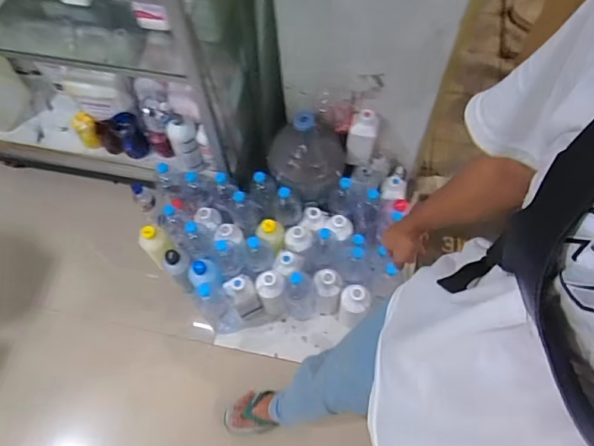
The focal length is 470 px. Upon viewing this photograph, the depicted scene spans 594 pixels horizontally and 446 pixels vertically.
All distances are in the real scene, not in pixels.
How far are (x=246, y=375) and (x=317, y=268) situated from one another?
43.2cm

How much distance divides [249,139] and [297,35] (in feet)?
1.270

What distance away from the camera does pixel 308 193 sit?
1.443m

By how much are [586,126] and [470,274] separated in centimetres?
19.6

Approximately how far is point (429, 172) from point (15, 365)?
159.8 centimetres

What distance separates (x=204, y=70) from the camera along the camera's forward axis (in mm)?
1256

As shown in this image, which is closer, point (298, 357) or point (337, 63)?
point (337, 63)

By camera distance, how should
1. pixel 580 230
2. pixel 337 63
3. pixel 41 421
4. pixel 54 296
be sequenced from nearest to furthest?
pixel 580 230 → pixel 337 63 → pixel 41 421 → pixel 54 296

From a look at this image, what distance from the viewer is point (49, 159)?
169.5 cm

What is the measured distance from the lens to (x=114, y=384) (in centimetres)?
147.1

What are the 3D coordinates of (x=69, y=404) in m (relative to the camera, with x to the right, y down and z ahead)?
(-0.688, 0.548, 1.426)

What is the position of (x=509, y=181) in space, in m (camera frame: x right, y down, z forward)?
(0.240, -0.047, 0.524)

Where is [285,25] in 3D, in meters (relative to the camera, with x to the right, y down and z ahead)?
(-0.029, -0.489, 1.156)

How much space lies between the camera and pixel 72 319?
1.502m

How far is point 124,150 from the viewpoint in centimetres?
157.5

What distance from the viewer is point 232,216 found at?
1.483 metres

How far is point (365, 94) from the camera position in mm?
1356

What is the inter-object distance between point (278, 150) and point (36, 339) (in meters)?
0.940

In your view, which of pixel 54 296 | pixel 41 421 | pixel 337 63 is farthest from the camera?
pixel 54 296

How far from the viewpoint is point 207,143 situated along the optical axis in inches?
57.05

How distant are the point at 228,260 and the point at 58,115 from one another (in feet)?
2.892

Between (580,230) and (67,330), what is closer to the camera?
(580,230)
